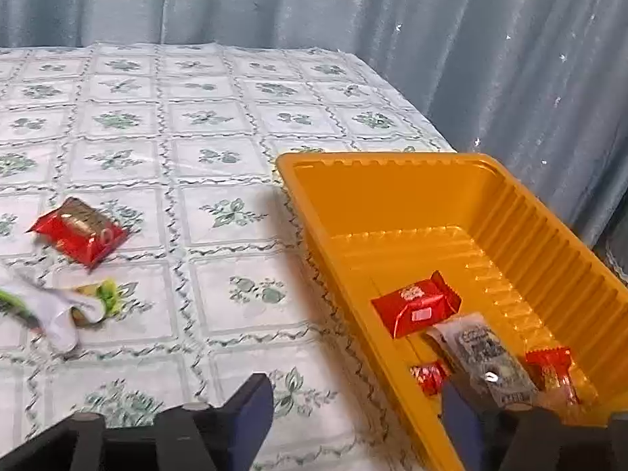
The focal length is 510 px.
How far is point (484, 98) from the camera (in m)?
0.984
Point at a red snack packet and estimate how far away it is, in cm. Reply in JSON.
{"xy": [411, 308], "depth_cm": 33.3}
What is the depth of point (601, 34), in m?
1.067
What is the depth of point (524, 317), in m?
0.394
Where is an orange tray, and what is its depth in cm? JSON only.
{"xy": [385, 220], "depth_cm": 43.0}
